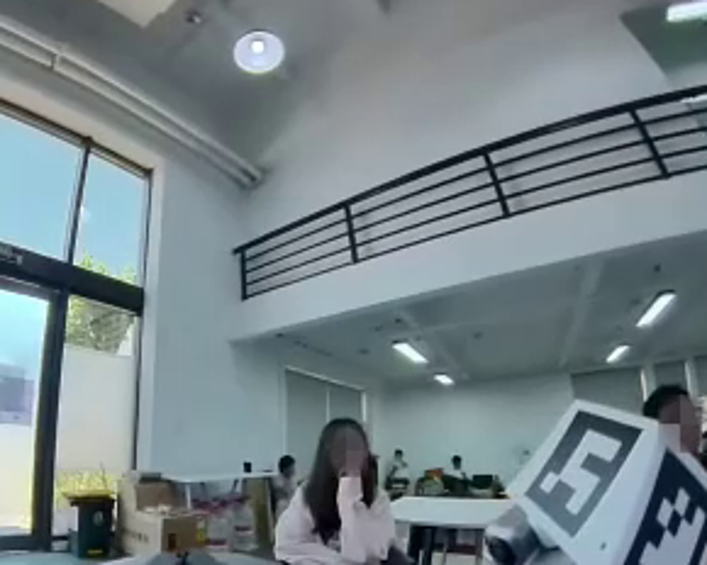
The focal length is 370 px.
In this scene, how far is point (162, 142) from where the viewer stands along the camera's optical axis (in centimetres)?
392.0

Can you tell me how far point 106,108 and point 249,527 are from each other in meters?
4.62

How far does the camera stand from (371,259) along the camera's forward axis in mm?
3724

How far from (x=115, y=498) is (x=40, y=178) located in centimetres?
313.3

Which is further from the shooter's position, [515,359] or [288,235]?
[515,359]

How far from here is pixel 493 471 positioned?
6.38m

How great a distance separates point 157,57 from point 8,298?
11.330 ft

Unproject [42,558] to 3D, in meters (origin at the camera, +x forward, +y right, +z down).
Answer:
(1.501, -2.102, 2.017)

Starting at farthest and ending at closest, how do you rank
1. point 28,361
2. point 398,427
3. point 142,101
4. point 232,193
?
point 398,427, point 232,193, point 142,101, point 28,361

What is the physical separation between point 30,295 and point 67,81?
91.22 inches

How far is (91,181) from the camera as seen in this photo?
3236 mm

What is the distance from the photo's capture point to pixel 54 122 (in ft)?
9.57

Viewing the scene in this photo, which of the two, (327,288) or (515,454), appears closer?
(327,288)

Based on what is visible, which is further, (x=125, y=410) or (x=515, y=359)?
(x=515, y=359)

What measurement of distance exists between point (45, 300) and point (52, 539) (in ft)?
6.97

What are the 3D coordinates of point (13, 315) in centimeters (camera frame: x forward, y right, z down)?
(209.0, -262.0, 11.5)

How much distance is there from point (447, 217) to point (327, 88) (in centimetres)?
229.9

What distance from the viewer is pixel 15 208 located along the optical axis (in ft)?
7.76

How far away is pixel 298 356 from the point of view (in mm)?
5246

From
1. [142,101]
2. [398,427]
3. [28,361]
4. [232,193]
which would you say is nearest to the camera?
[28,361]

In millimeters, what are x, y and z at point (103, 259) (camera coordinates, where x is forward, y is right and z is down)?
(3097, -2357, -348)

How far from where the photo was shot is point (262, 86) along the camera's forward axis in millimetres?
4775

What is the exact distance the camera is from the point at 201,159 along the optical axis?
442.4cm
